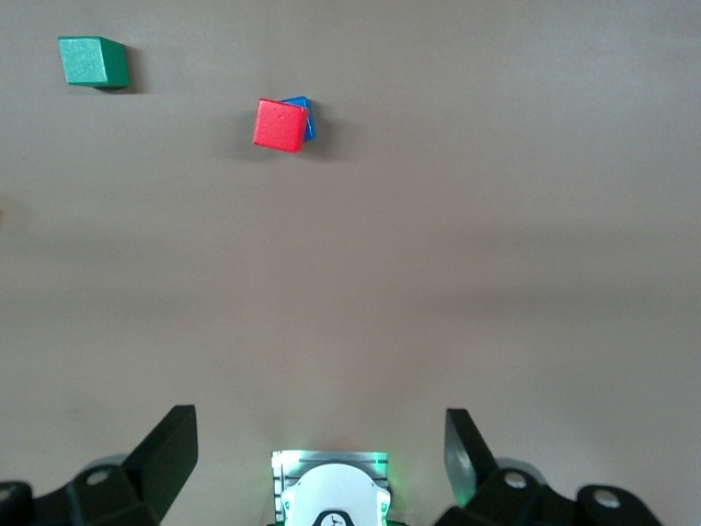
Input: alignment move for the blue block @ [300, 101]?
Output: I'd say 4.8 cm to the left and 21.2 cm up.
Input: Exercise: find the lateral displacement from the fingertips to the red block @ [280, 123].
Output: Something like 6.5 cm to the left.
Input: Approach-axis distance from fingertips to the red block @ [280, 123], please.
Output: 31.8 cm or so.
Input: How far back from the lens is the blue block @ [300, 101]?
Output: That's 49.7 cm.
